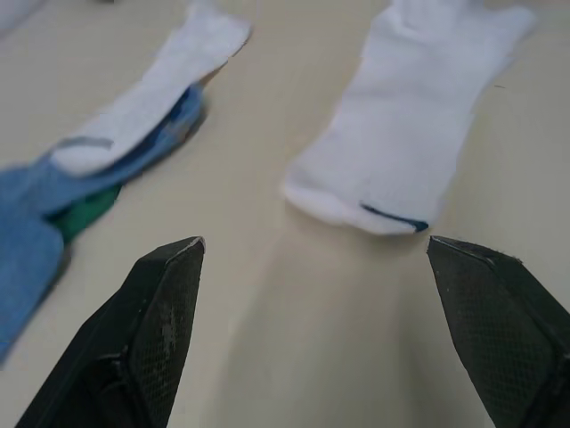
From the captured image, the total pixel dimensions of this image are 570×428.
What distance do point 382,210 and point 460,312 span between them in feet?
0.282

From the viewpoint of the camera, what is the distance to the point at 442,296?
0.312ft

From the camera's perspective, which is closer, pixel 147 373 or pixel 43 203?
pixel 147 373

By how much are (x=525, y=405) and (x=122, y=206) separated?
9.15 inches

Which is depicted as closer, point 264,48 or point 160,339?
point 160,339

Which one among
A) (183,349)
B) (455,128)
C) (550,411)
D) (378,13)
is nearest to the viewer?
(550,411)

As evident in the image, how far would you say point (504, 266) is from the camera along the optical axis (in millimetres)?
72

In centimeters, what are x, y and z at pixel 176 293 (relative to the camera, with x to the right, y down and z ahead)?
(-2.4, 1.8, 7.7)

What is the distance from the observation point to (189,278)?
0.087m

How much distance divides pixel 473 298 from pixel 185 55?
32.8cm

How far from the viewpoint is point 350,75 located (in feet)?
0.851

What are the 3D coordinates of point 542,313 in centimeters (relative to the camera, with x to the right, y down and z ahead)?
(4.5, 1.7, 6.0)

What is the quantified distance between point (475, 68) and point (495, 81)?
0.054 feet

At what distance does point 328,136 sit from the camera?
0.698 ft

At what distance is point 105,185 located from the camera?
0.772ft

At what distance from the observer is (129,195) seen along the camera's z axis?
9.36 inches

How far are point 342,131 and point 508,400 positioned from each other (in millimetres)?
170

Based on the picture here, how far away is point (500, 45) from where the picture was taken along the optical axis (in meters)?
0.244

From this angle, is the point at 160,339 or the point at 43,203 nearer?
the point at 160,339

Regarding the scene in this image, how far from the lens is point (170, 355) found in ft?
0.235

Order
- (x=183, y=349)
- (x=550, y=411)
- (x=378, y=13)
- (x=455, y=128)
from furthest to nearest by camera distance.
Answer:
(x=378, y=13) > (x=455, y=128) > (x=183, y=349) > (x=550, y=411)

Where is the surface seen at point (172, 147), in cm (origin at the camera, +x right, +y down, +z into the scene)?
(-8.1, -4.7, 25.1)

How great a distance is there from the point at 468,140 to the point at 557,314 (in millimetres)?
177
